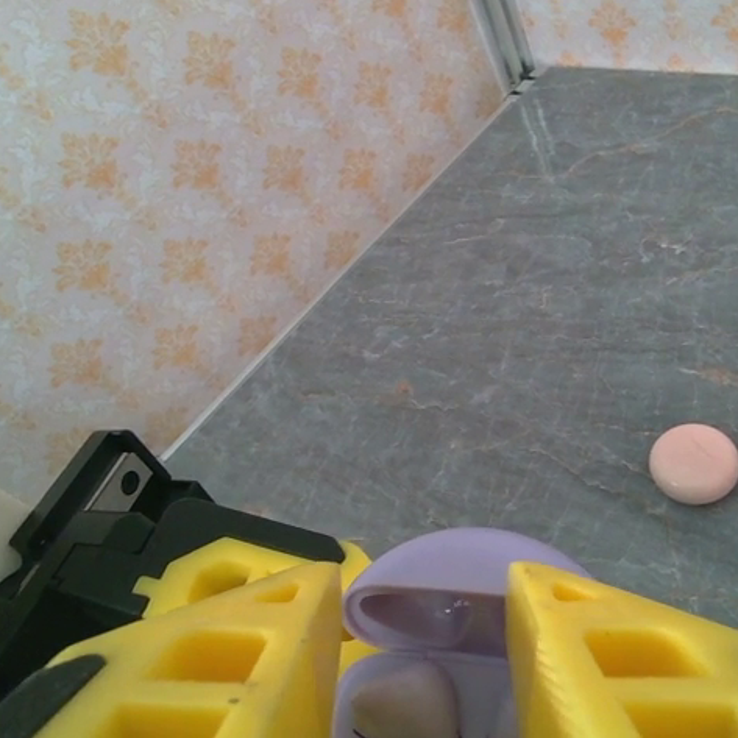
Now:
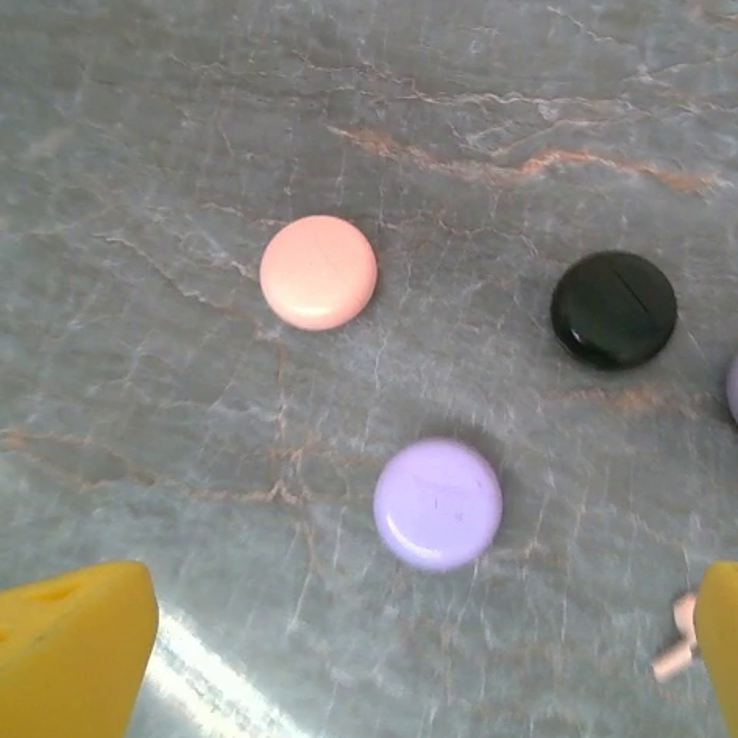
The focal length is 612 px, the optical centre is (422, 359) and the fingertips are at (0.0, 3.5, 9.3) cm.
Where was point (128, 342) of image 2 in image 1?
[550, 518]
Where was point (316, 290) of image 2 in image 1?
[699, 472]
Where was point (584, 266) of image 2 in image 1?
out of view
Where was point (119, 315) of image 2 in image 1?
[542, 500]
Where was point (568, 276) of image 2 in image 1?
out of view
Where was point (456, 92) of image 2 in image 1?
out of view
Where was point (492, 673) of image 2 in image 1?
out of view
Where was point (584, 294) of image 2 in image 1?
out of view
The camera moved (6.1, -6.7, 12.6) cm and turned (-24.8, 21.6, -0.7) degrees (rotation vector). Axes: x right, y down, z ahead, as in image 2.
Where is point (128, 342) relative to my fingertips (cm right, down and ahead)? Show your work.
Match in image 1: (550, 518)
Lens distortion: small
Without the rotation = (550, 518) rotated by (24.8, -21.6, 0.7) degrees = (312, 245)
Shift in x = 312 - 128 = 184 px
Pixels from centre = 312 - 422 = -110 px
Depth = (focal length * move right - pixels from centre * move ahead) / shift = (612 * 6.1 - (-110) * 12.6) / 184 = (3733.2 - (-1386)) / 184 = 5119.2 / 184 = 27.8 cm
Right of the camera = (x - centre x) * depth / focal length = (128 - 422) * 27.8 / 612 = -13.4 cm
Down from the camera = (y - centre y) * depth / focal length = (342 - 359) * 27.8 / 612 = -0.8 cm
Offset = (right, down, depth) - fingertips = (-13.4, -0.8, 27.8) - (0.0, 3.5, 9.3) = (-13.4, -4.3, 18.5) cm
Between the fingers? no
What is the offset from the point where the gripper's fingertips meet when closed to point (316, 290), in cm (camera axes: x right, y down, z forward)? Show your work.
Match in image 1: (699, 472)
Lens distortion: small
Without the rotation = (699, 472) rotated by (24.8, -21.6, 0.7) degrees = (451, 203)
Shift in x = 451 - 316 = 135 px
Pixels from centre = 451 - 422 = 29 px
Depth = (focal length * move right - pixels from centre * move ahead) / shift = (612 * 6.1 - 29 * 12.6) / 135 = (3733.2 - 365.4) / 135 = 3367.8 / 135 = 24.9 cm
Right of the camera = (x - centre x) * depth / focal length = (316 - 422) * 24.9 / 612 = -4.3 cm
Down from the camera = (y - centre y) * depth / focal length = (290 - 359) * 24.9 / 612 = -2.8 cm
Offset = (right, down, depth) - fingertips = (-4.3, -2.8, 24.9) - (0.0, 3.5, 9.3) = (-4.3, -6.3, 15.6) cm
Between the fingers? no
